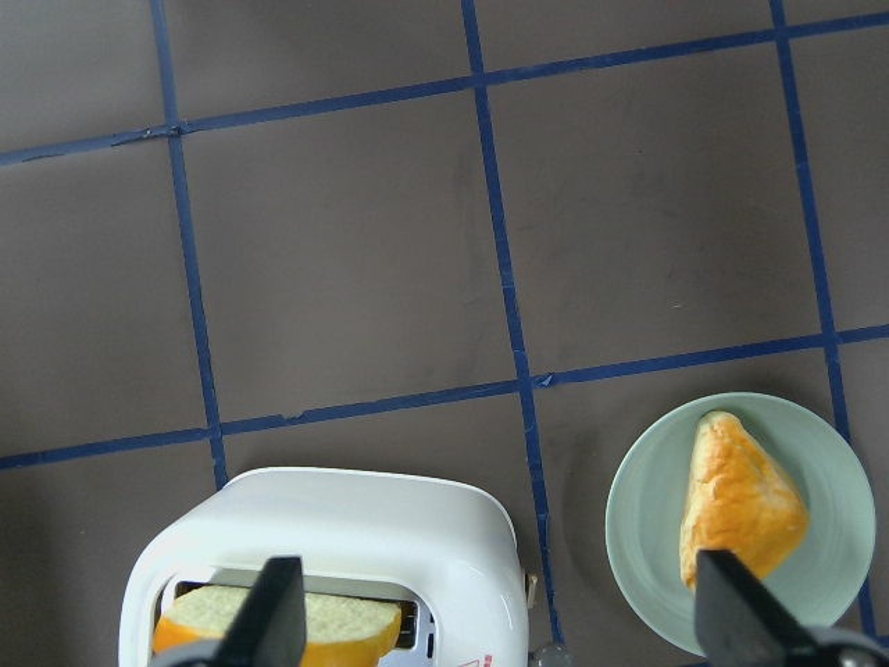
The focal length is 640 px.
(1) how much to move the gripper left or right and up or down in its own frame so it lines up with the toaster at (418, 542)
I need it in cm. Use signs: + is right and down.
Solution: (-2.9, 7.4)
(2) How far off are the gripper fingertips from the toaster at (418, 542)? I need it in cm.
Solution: 20.4
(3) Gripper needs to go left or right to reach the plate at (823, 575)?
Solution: right
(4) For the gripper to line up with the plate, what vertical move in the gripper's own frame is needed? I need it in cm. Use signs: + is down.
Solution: 15.8
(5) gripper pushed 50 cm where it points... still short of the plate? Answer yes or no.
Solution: no
